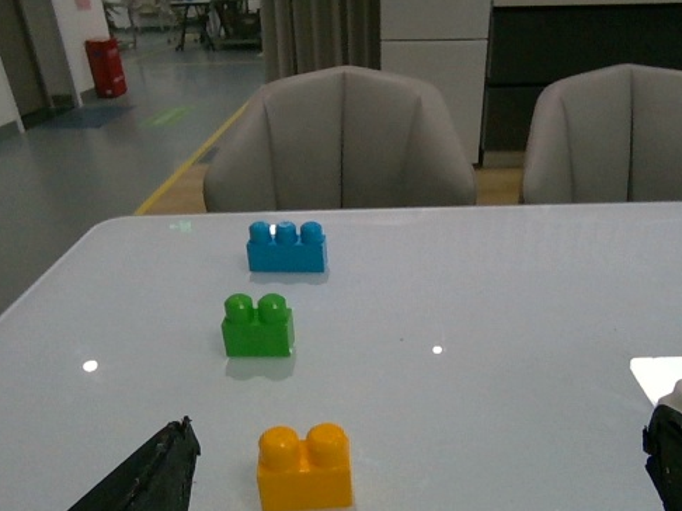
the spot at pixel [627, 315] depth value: 59 cm.
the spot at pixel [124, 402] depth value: 50 cm.
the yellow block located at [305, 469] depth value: 36 cm.
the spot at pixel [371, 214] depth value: 90 cm.
